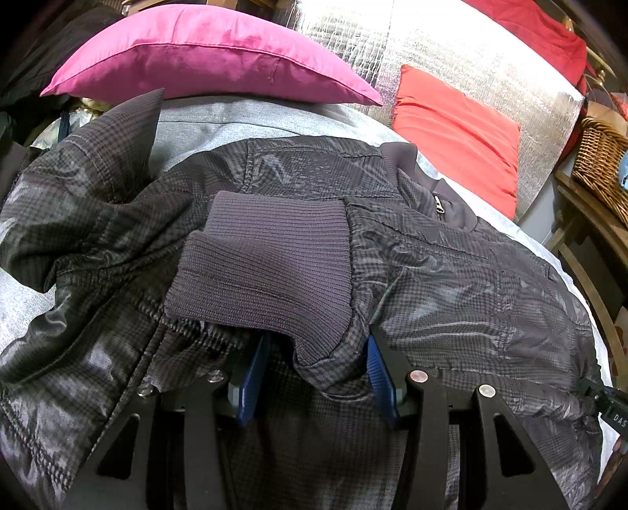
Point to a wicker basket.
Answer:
(600, 164)

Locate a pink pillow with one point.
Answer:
[204,59]

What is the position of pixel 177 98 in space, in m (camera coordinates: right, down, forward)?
(-0.186, -0.230, 0.225)

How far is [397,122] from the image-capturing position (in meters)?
0.484

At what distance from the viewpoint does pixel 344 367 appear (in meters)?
0.109

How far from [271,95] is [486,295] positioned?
328 millimetres

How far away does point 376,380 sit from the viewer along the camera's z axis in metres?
0.091

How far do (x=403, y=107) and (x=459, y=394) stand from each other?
64.8 centimetres

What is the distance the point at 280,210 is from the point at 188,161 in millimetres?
118

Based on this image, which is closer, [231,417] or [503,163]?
[231,417]

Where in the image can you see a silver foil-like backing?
(451, 66)

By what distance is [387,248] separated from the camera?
16.0 centimetres

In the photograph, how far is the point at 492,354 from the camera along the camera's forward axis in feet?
0.451

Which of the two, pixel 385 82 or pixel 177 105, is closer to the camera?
pixel 177 105

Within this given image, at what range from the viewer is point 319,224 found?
0.149m

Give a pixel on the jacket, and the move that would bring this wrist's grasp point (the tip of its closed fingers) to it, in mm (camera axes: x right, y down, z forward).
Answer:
(451, 275), offset (107, -29, 36)

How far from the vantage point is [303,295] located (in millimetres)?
121

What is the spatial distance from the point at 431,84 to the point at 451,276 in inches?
25.11

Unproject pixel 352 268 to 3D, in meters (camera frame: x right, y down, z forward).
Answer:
(0.022, 0.000, 0.140)

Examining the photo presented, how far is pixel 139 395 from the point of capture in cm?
5.7

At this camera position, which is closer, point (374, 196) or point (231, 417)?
point (231, 417)
